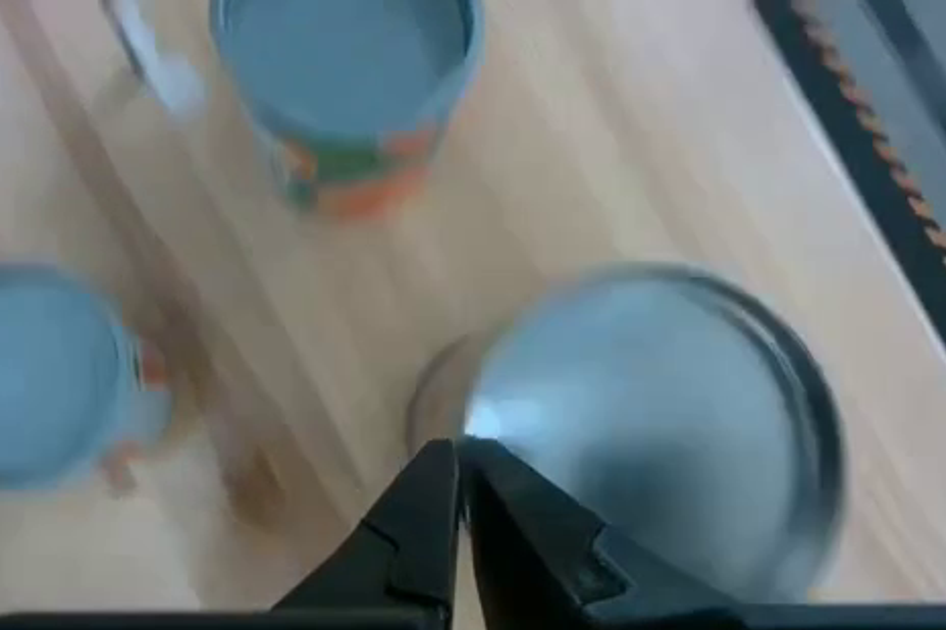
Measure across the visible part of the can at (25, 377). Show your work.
True span ≈ 6.2 cm
Opposite edges: (25, 264), (25, 486)
Span in the image = 486 − 264 = 222 px
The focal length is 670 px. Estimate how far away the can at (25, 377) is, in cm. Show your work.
Distance from the camera = focal length × true span / span in the image = 670 × 6.2 / 222 = 18.7 cm
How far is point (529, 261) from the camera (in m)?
0.215
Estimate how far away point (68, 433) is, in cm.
18.6
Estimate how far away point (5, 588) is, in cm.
22.7
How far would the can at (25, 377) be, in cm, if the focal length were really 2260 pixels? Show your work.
Distance from the camera = focal length × true span / span in the image = 2260 × 6.2 / 222 = 63.1 cm
